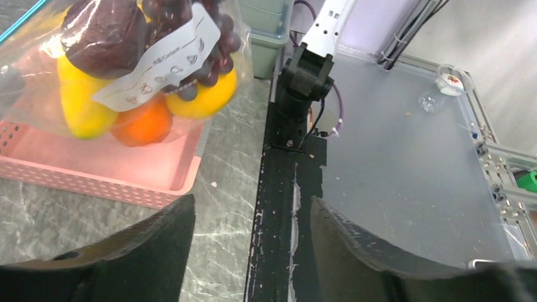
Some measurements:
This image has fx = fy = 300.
How far is the round dark red fruit @ (103, 29) from my fingertips? Give it in inches. 6.5 in
